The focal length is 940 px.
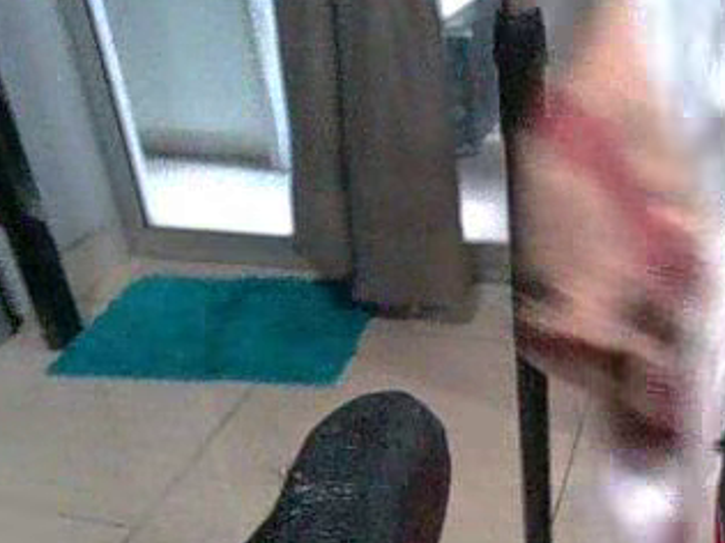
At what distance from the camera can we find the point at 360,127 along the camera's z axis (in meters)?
1.30

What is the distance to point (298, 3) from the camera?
1255 millimetres

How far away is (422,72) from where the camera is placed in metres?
1.25

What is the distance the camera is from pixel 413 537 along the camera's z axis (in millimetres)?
76

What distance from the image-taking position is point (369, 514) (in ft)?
0.24

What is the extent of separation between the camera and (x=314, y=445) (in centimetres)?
8.4

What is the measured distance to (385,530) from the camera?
71mm

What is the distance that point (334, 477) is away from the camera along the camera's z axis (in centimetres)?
7.8
